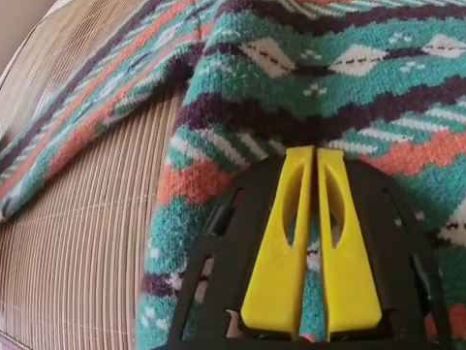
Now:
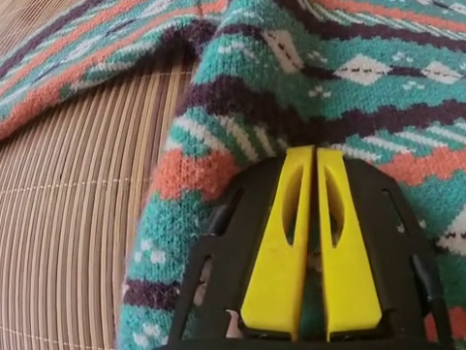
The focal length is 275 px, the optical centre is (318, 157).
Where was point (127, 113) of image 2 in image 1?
[153, 138]
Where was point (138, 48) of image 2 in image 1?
[150, 81]
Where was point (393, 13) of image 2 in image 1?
out of view
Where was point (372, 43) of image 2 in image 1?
[367, 30]
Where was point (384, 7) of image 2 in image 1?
out of view
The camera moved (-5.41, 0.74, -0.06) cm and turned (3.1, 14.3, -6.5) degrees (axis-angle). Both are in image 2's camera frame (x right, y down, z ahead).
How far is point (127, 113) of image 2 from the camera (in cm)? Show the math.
In image 1: (153, 138)
Lens distortion: too large to triangulate
Estimated depth ≈ 19.1 cm
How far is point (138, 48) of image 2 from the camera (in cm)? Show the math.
In image 1: (150, 81)
Lens distortion: too large to triangulate
Estimated depth ≈ 19.3 cm
